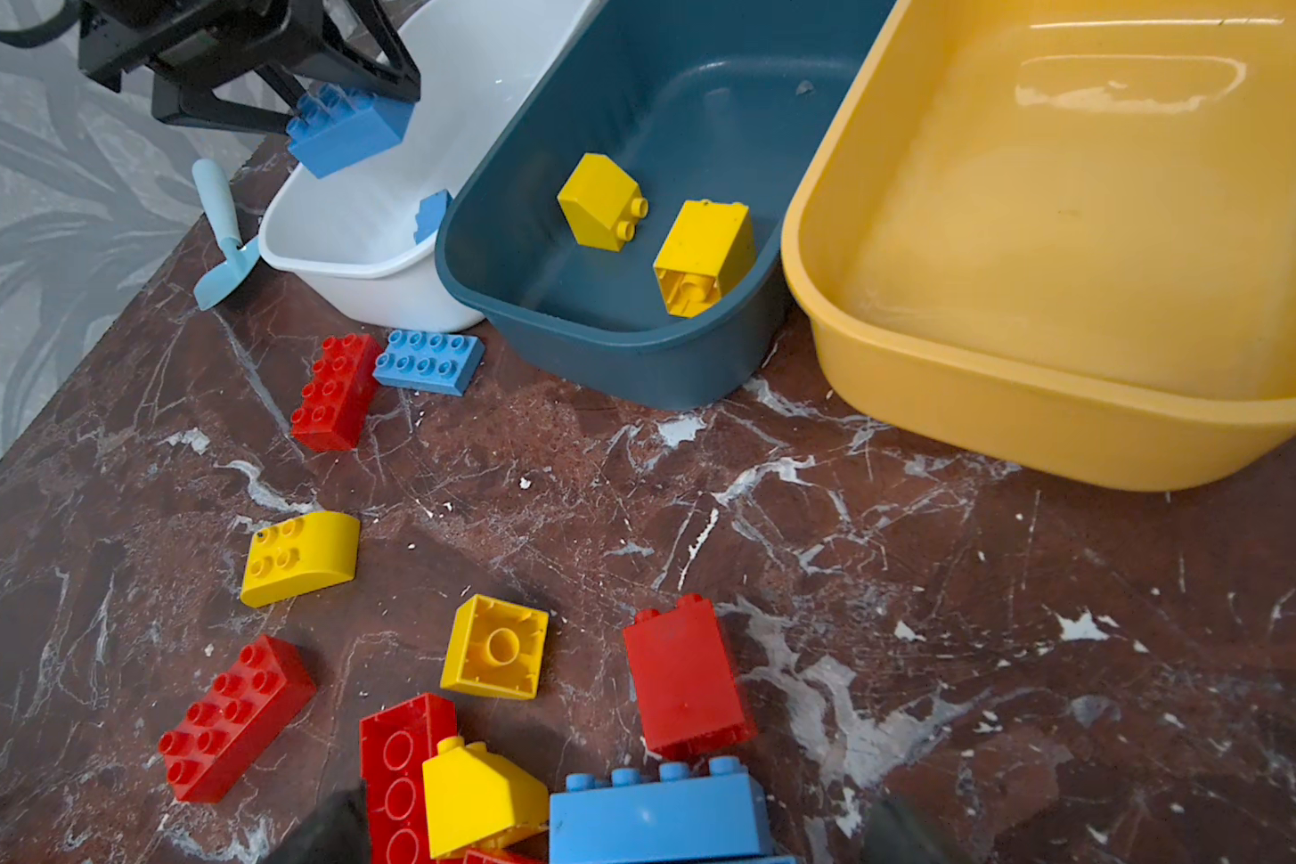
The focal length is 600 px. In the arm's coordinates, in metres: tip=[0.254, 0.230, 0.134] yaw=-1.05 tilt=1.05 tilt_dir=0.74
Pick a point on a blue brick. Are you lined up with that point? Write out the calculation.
Blue brick: at (673, 820)
Going straight down, the gripper lands at: (720, 842)
Offset right in the image ≈ -0.013 m
Offset up in the image ≈ 0.005 m
Image right, in the arm's axes = (cos(yaw), sin(yaw)) = (cos(-1.05), sin(-1.05)) = (0.498, -0.867)
Image up, in the arm's axes = (-sin(yaw), cos(yaw)) = (0.867, 0.498)
Move = offset right × image right + offset up × image up = -0.013 × (0.498, -0.867) + 0.005 × (0.867, 0.498) = (-0.002, 0.014) m
Goal = tip + move = (0.254, 0.230) + (-0.002, 0.014) = (0.252, 0.244) m
Distance to move = √((-0.002)² + 0.014²) = 0.014 m
Lined up (within 0.02 m)? 0.014 < 0.02, so yes
